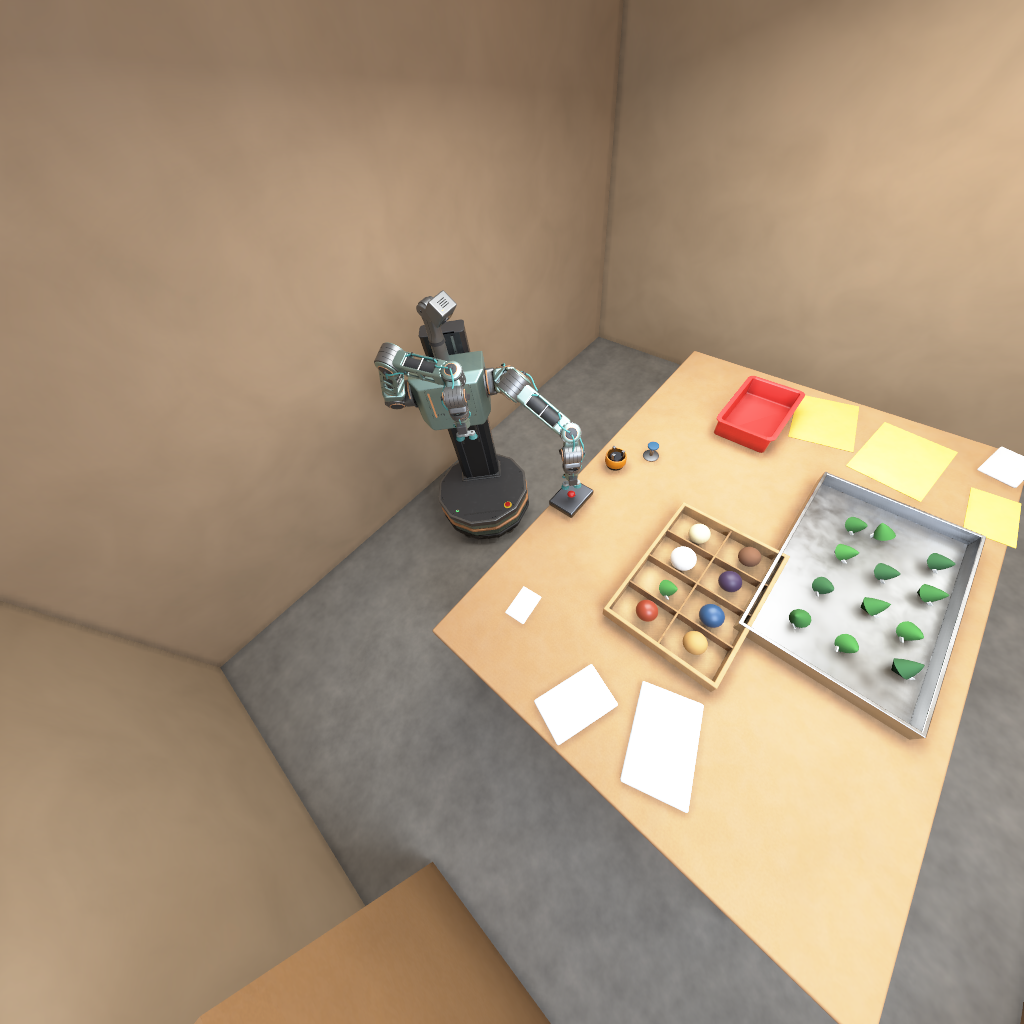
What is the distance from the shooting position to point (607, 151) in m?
2.474

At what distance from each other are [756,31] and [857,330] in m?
1.569

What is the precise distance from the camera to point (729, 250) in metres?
2.448

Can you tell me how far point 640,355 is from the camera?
10.968 feet

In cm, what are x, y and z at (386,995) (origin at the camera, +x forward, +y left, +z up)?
(89.0, 29.2, -112.3)

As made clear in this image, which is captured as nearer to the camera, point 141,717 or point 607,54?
point 141,717

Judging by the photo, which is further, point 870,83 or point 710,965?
point 870,83

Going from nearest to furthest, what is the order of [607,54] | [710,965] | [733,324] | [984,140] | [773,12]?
[710,965] < [984,140] < [773,12] < [607,54] < [733,324]

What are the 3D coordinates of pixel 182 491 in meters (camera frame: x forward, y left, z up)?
(1.605, 1.381, 0.086)

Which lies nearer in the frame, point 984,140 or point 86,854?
point 86,854

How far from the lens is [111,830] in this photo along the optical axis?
1.024m

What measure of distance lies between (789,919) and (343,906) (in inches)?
59.85

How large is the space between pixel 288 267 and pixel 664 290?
2557mm

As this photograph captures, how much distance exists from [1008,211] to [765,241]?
95.2 cm

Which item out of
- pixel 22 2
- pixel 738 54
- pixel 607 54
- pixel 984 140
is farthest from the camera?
pixel 607 54

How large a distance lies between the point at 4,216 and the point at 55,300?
19.4cm

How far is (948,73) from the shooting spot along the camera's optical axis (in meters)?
1.555

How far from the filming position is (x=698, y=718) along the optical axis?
111.9cm

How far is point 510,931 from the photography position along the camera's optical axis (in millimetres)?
1474

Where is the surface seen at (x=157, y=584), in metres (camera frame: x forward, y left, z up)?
(1.715, 1.587, -0.325)

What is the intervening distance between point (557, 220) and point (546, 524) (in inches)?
83.03

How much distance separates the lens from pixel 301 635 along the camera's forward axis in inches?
88.67

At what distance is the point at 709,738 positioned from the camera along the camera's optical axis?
1099 millimetres
